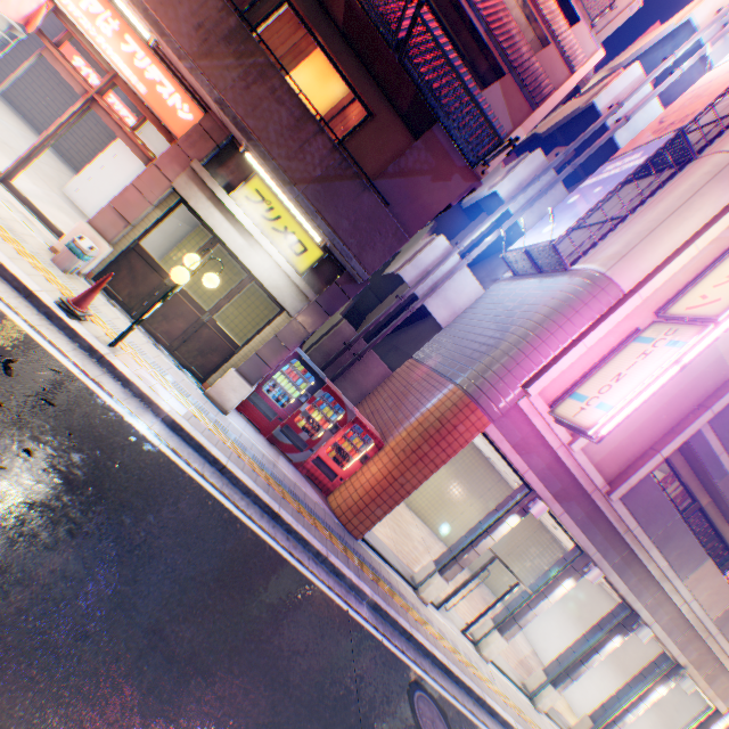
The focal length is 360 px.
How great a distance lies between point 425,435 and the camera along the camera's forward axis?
360 inches

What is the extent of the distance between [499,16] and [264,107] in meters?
7.25

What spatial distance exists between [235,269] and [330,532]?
7.59 metres

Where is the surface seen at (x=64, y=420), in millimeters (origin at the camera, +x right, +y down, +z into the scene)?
(-3844, 722, 4668)

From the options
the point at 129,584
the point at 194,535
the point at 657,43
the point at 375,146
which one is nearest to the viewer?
the point at 129,584

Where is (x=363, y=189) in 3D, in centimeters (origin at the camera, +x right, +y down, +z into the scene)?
(-1, -332, 691)

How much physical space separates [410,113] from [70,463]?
8.44 m

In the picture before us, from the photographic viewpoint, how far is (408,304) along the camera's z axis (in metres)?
16.8

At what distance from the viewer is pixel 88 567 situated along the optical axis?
11.8 feet

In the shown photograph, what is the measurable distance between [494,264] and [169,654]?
15.8 meters

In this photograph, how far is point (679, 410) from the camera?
388 inches

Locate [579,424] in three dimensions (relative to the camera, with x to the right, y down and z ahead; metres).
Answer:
(4.67, 1.30, 7.93)

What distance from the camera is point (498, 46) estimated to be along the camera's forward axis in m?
8.81

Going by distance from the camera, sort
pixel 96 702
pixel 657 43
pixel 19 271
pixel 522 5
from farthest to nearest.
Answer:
pixel 657 43 > pixel 522 5 > pixel 19 271 > pixel 96 702

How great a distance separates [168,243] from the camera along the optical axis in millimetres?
9633

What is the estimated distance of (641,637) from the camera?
10.7 meters

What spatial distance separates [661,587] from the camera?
35.9 ft

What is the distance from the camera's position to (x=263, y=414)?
8.94 metres

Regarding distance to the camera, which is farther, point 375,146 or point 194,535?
point 375,146

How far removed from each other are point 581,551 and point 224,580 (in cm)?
1036

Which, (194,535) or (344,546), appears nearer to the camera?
(194,535)

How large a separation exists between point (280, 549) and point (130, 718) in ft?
11.8

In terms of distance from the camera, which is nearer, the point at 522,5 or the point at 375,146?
the point at 375,146
